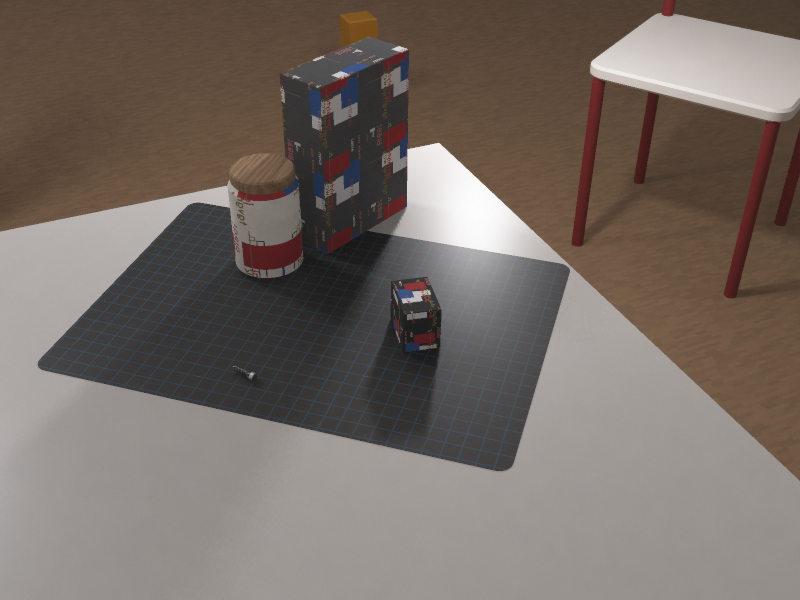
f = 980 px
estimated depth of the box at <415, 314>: 100.0 cm.
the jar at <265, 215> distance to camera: 107.8 cm.
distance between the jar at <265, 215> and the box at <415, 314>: 21.2 cm.
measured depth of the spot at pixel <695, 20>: 233.4 cm.
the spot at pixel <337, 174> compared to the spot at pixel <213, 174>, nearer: The spot at pixel <337, 174>.
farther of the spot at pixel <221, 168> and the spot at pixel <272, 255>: The spot at pixel <221, 168>.
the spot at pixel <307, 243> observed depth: 119.4 cm.
